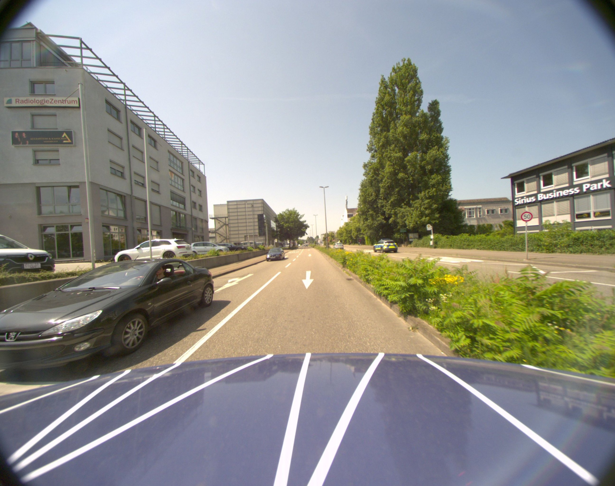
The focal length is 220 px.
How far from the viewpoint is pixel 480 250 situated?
20.8 meters

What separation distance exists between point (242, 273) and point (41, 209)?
1894 centimetres

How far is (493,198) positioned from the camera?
192 ft

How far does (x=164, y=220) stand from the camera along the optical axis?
29.0 meters

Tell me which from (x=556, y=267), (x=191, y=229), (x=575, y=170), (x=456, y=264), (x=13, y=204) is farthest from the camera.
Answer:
(x=191, y=229)

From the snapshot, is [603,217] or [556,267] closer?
[556,267]

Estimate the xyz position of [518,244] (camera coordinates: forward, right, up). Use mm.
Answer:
(17145, 16647, 94)

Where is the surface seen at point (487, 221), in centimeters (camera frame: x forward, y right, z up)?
(5753, 4767, 632)

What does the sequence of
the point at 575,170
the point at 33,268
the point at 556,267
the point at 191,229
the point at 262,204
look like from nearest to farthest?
the point at 33,268
the point at 556,267
the point at 575,170
the point at 191,229
the point at 262,204

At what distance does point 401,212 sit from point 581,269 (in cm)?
2599

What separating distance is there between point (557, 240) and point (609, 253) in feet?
8.57

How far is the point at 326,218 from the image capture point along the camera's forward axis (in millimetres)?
33755

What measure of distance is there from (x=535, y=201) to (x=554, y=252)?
19.3m

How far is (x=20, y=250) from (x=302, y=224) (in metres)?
69.4

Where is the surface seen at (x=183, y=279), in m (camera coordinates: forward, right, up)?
(5.08, -2.95, -0.80)

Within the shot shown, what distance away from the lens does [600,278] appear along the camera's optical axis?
8.07 m

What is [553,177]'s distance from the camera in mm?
25734

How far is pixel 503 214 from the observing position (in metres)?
57.6

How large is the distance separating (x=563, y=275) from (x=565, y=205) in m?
25.5

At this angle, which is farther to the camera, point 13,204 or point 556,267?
point 13,204

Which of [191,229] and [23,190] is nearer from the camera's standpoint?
[23,190]

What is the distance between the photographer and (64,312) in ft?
9.83

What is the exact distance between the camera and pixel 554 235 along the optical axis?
1450 cm
